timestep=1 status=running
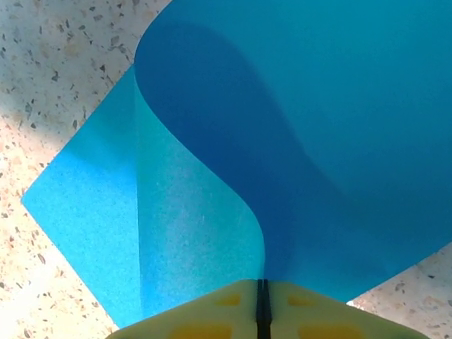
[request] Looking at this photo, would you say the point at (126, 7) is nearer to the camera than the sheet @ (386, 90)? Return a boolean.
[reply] false
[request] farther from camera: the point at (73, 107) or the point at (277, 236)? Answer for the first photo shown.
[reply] the point at (73, 107)
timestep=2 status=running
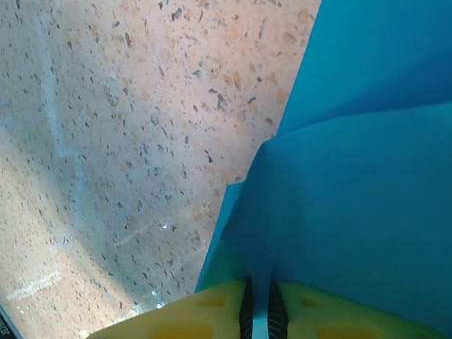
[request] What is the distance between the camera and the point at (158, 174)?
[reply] 11.6 centimetres
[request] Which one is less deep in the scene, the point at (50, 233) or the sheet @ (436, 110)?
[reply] the sheet @ (436, 110)
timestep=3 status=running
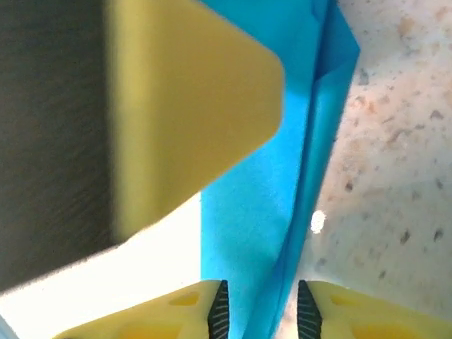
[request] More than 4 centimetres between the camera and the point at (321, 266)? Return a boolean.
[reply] true
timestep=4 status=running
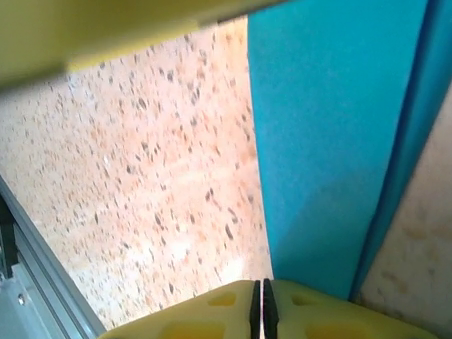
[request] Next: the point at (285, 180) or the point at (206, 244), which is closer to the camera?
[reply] the point at (285, 180)
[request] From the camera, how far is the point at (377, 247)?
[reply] 7.2 centimetres
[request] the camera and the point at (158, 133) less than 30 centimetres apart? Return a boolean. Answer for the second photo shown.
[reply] true
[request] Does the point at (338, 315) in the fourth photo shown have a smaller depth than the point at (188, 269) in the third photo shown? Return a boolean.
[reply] true
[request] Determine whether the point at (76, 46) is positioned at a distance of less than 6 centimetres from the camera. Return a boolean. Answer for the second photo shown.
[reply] false
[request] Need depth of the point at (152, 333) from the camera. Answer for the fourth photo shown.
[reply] 6.7 centimetres
